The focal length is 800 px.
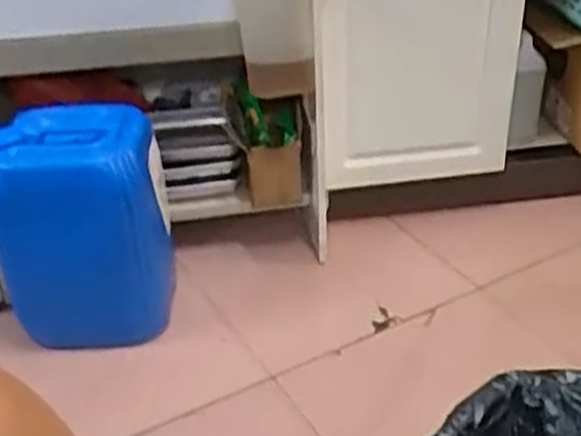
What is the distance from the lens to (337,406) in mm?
1399

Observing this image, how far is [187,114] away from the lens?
189.3 cm

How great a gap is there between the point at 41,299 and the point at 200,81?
2.140 ft

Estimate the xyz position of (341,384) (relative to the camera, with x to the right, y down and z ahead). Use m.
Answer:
(0.092, 0.301, 1.439)

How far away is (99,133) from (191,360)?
0.466 m

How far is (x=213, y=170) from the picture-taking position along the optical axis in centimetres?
180.8

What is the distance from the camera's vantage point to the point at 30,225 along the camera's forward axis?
148.0cm

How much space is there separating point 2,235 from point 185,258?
1.324 feet

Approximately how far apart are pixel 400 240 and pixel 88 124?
2.364 ft

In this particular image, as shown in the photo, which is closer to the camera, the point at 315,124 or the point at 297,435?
the point at 297,435

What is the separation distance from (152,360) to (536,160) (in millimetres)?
972

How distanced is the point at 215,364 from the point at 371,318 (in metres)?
0.317

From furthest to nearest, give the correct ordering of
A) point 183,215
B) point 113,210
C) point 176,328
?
point 183,215 > point 176,328 > point 113,210

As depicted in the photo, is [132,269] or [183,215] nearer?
[132,269]

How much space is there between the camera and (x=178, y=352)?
1.566m

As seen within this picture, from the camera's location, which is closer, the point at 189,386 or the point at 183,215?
the point at 189,386

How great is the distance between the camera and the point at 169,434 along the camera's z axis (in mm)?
1465

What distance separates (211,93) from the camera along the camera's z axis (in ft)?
6.172

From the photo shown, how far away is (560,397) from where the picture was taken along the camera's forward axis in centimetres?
55.0

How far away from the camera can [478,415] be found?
0.536m

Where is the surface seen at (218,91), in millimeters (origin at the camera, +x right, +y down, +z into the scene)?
(-164, -288, 1822)

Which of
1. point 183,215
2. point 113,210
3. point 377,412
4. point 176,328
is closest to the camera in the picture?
point 377,412

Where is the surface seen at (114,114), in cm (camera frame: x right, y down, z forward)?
(-32.8, -19.3, 149.4)
